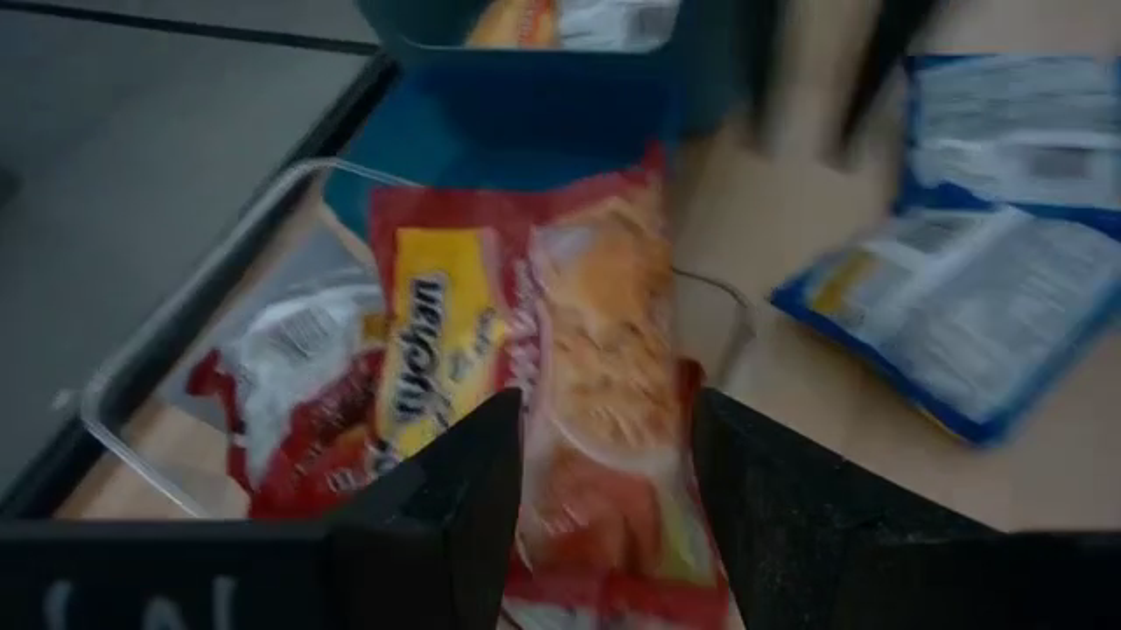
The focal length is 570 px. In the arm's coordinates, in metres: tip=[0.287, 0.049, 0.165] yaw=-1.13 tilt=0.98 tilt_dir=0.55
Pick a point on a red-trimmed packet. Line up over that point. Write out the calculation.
Red-trimmed packet: pixel (487, 280)
Where the gripper would land: (651, 593)
Gap right in the picture ≈ -0.046 m
Gap up in the picture ≈ 0.083 m
Picture right, in the arm's axes = (cos(yaw), sin(yaw)) = (cos(-1.13), sin(-1.13)) = (0.427, -0.904)
Picture up, in the arm's axes = (-sin(yaw), cos(yaw)) = (0.904, 0.427)
Move = gap right × picture right + gap up × picture up = -0.046 × (0.427, -0.904) + 0.083 × (0.904, 0.427) = (0.055, 0.077) m
Goal = tip + move = (0.287, 0.049) + (0.055, 0.077) = (0.342, 0.126) m
Distance to move = √(0.055² + 0.077²) = 0.095 m
Lined up before moving (within 0.02 m)? 0.095 ≥ 0.02, so no
